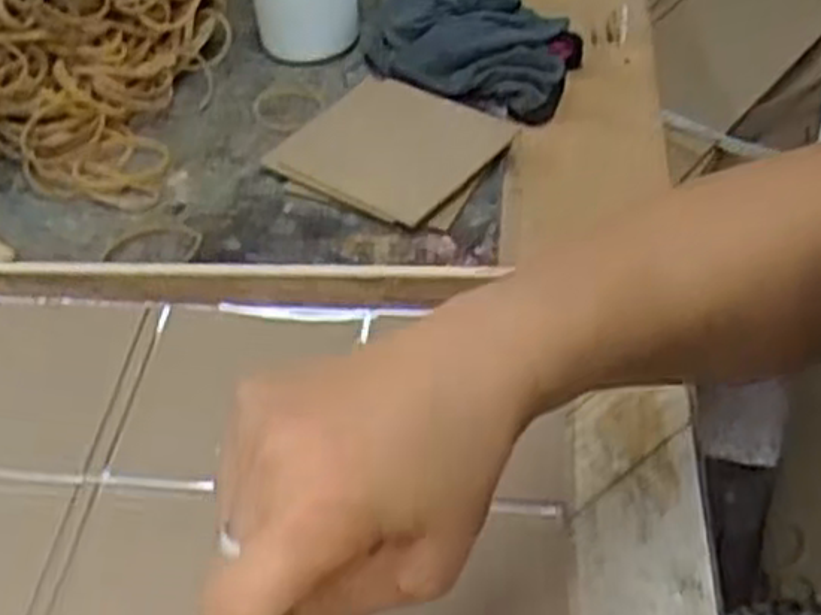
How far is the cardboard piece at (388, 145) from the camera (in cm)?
64.8
